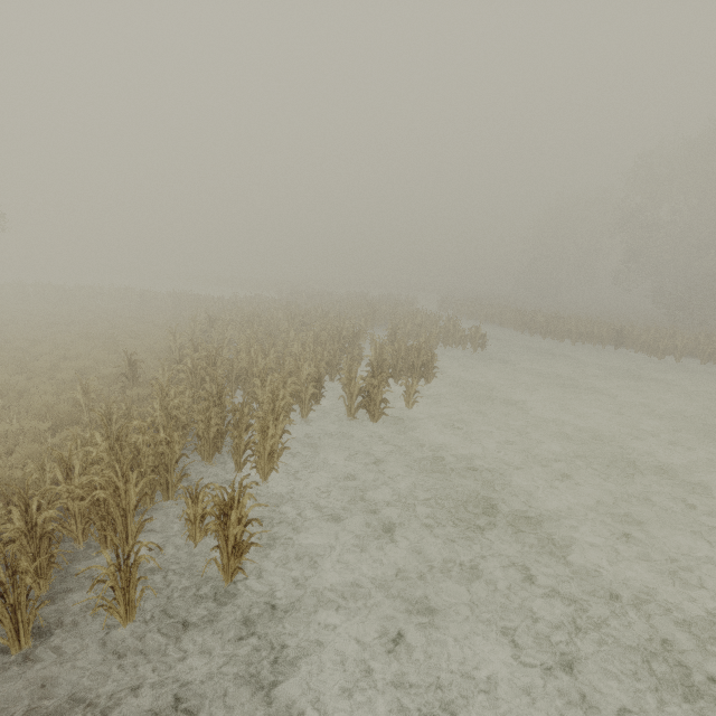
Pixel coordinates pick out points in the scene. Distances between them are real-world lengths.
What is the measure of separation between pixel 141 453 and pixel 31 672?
10.0 ft

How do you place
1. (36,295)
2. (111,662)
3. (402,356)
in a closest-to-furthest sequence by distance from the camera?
(111,662) < (402,356) < (36,295)

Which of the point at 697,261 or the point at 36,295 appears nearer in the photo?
the point at 36,295

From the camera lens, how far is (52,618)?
4.78 m

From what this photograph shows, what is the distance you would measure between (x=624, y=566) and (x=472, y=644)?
3594mm

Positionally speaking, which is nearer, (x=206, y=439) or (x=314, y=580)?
(x=314, y=580)

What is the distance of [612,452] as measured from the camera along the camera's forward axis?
34.9ft

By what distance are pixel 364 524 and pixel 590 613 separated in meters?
3.83

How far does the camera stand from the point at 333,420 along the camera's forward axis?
11492 millimetres

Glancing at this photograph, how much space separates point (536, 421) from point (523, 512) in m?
5.61

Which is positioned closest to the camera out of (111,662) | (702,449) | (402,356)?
(111,662)

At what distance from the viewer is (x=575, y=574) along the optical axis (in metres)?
6.21

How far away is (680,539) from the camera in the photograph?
23.7ft

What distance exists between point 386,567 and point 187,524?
135 inches

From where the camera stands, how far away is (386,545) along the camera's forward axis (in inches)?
257

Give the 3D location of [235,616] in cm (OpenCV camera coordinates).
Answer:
(-171, 362, 501)

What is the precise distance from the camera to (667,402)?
1512cm

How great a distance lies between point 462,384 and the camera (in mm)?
15891

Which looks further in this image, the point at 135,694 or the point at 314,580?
the point at 314,580

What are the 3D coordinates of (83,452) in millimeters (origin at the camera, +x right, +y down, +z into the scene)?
(-5002, 1722, 6520)

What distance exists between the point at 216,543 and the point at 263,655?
2.17 metres

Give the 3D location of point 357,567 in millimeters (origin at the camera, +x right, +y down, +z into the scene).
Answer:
(-9, 3513, 5996)

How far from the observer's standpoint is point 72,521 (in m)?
5.74
